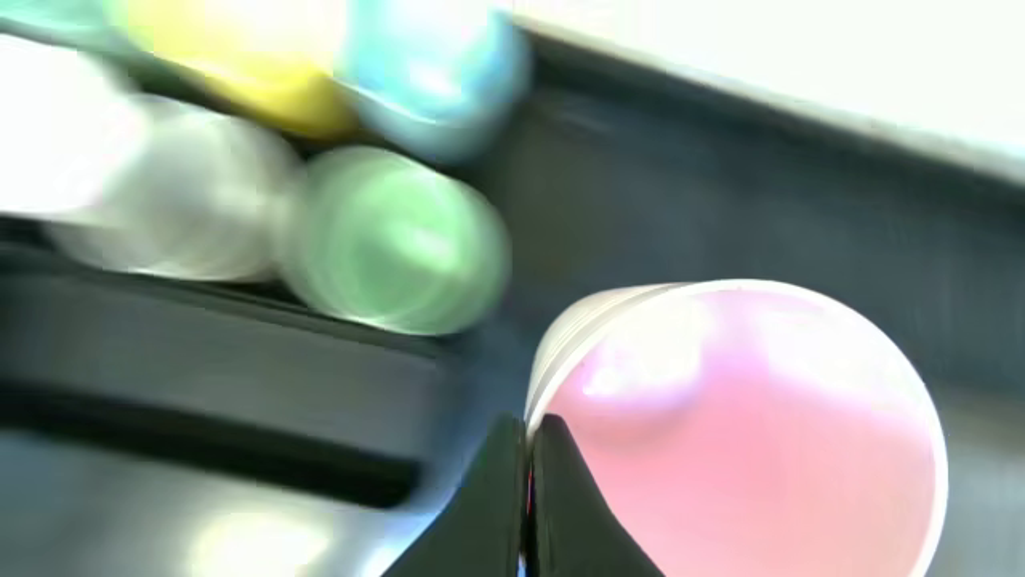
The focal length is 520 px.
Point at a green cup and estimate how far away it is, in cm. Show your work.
Position in the image: (393, 241)
Edges: (374, 326), (416, 163)
Size in the image = √((416 − 374)² + (326 − 163)²) = 168 px
Physical size ≈ 7.9 cm
Depth = focal length × physical size / size in the image = 520 × 7.9 / 168 = 24.5 cm
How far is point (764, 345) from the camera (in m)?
0.118
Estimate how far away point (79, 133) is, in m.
0.217
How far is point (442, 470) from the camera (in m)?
0.303
